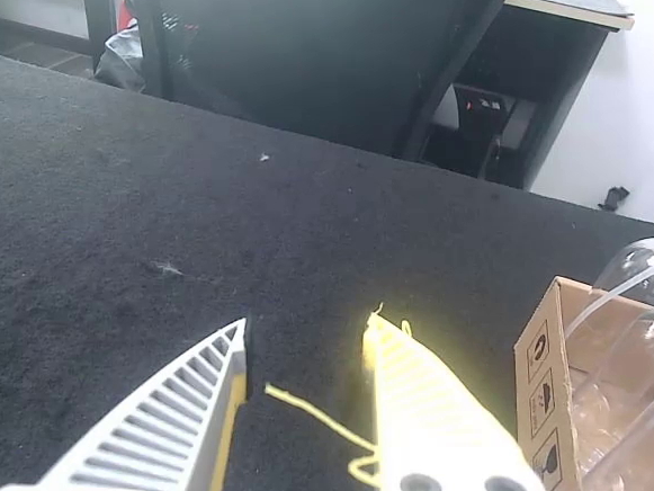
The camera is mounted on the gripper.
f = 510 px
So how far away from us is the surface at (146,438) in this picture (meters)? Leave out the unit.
0.086
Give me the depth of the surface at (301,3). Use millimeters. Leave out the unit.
616
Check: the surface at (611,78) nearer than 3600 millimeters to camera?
Yes
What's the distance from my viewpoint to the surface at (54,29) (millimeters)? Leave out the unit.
1970
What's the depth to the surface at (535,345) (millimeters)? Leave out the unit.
262
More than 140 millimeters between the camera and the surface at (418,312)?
Yes
